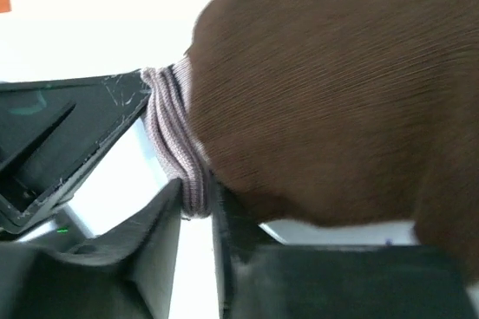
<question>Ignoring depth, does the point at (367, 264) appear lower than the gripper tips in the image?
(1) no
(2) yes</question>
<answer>(2) yes</answer>
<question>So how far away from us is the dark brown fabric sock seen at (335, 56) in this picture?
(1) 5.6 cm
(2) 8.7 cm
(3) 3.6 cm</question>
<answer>(2) 8.7 cm</answer>
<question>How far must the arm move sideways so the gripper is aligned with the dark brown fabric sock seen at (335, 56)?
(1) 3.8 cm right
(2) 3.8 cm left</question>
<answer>(1) 3.8 cm right</answer>
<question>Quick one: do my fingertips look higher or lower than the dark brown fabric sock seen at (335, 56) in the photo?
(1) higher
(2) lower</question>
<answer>(2) lower</answer>
